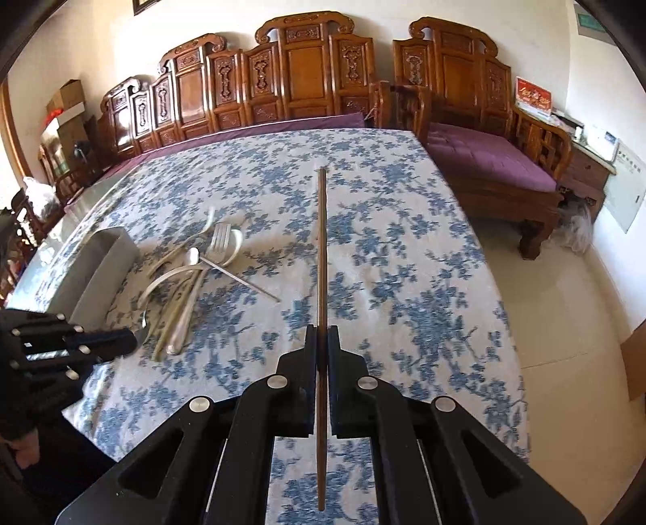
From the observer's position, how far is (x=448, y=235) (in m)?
0.308

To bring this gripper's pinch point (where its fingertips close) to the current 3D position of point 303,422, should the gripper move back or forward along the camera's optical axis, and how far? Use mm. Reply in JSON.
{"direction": "back", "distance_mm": 63}

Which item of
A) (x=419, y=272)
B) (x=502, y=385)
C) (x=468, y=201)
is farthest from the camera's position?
(x=468, y=201)

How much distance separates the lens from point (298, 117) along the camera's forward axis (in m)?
1.140

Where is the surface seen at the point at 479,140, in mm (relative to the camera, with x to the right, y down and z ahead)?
(697, -584, 824)

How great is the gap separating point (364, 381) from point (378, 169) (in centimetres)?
44.6

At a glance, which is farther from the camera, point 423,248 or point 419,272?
point 423,248

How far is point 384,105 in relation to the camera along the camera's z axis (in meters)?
0.615

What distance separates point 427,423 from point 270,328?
19.7 cm

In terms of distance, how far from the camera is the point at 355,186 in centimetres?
40.2

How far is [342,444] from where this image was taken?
16.4 cm

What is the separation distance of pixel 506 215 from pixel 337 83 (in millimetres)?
1014

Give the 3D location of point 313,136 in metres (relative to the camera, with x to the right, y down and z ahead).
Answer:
(-0.020, -0.364, 0.596)

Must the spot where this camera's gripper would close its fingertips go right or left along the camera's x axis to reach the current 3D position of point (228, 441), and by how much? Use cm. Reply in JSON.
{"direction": "left", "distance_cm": 2.6}

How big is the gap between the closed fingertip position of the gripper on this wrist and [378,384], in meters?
0.055

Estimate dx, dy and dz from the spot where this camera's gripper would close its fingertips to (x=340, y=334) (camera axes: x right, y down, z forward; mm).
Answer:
(17, 22, 101)

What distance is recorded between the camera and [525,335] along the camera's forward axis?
0.694m

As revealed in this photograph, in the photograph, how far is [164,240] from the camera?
0.355 meters

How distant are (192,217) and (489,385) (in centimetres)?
48.7

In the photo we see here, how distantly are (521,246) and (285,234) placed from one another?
1.178 meters

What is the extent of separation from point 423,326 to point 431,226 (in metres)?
0.161

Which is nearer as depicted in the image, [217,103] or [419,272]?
[419,272]

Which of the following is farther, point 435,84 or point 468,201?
point 435,84

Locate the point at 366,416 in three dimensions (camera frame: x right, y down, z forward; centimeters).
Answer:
(1.4, 4.5, 6.8)

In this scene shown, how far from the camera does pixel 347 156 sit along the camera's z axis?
491 millimetres

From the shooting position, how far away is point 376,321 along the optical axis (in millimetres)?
236

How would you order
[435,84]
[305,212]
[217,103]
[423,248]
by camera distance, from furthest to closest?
1. [217,103]
2. [435,84]
3. [305,212]
4. [423,248]
